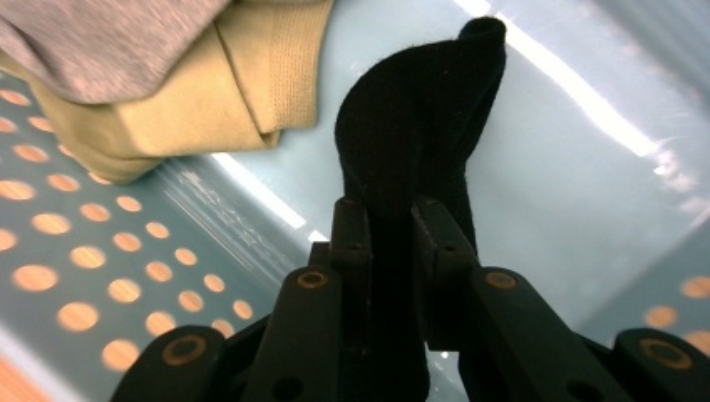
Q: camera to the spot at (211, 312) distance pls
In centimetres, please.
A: 12.9 cm
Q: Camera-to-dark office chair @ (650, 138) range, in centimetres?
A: Not in the image
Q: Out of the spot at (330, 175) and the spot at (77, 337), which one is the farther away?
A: The spot at (330, 175)
